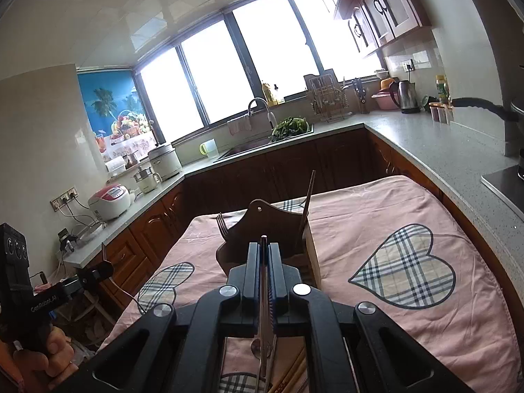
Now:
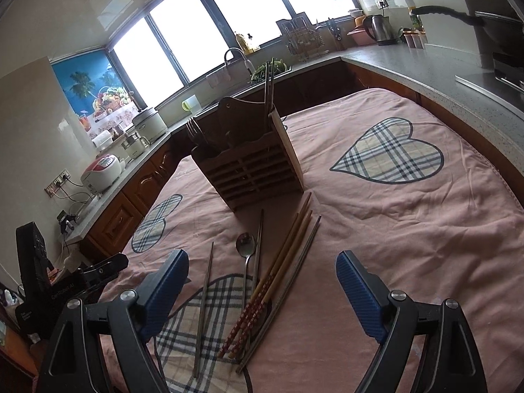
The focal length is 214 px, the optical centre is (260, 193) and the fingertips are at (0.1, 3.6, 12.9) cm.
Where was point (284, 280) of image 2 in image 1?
[294, 388]
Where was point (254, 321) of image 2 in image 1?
out of view
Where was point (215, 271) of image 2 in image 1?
[229, 365]
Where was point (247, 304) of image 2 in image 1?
out of view
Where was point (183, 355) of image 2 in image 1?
out of view
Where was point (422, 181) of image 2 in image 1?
[431, 308]
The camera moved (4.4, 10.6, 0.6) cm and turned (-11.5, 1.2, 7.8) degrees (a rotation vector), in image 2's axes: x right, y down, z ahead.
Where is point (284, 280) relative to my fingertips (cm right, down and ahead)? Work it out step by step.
Same point in image 1: (294, 388)
Lens distortion: too large to triangulate
Estimated depth ≈ 23.5 cm
Right of the camera ≈ 2.7 cm
Down from the camera ≈ 10.1 cm
Offset = (right, down, depth) - fingertips = (2.7, 10.1, 23.5) - (0.1, 3.6, 12.9) = (2.6, 6.5, 10.6) cm
Is that point where the fingertips would close? no
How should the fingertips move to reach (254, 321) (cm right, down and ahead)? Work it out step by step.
Same point in image 1: out of view, so can't triangulate
Estimated depth ≈ 20.2 cm
Right of the camera ≈ -0.7 cm
Down from the camera ≈ 13.9 cm
Offset = (right, down, depth) - fingertips = (-0.7, 13.9, 20.2) - (0.1, 3.6, 12.9) = (-0.8, 10.3, 7.3) cm
Is that point where the fingertips would close? no
